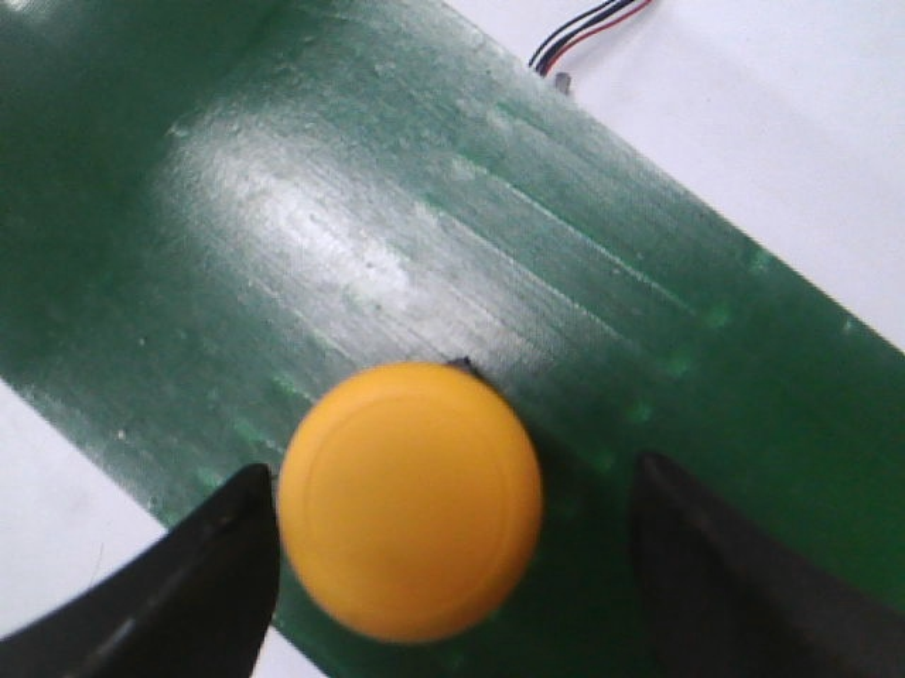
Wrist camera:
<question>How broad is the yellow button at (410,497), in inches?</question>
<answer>Just about 1.5 in.</answer>
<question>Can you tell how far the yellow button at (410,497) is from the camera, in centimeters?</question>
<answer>Around 9.8 cm.</answer>
